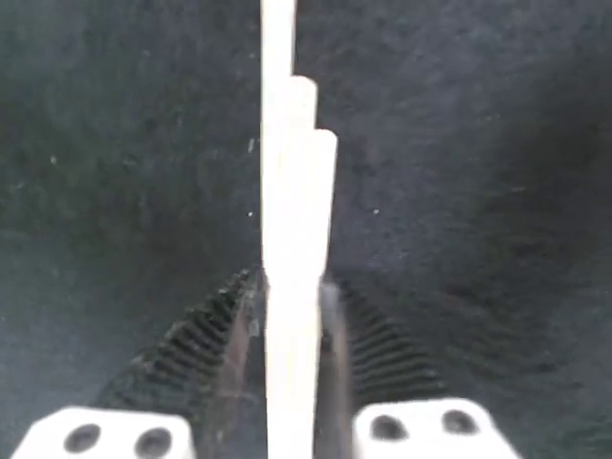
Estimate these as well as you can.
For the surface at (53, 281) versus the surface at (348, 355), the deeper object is the surface at (53, 281).
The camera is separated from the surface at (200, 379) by 8.8 centimetres.
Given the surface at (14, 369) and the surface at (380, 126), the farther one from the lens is the surface at (14, 369).
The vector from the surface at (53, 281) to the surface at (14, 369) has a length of 4.1 centimetres.
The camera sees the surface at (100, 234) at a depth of 11.9 centimetres.
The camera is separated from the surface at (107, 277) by 12.5 centimetres.
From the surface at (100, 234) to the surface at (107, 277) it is 1.4 centimetres.
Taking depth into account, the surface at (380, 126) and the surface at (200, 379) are 6.9 centimetres apart.
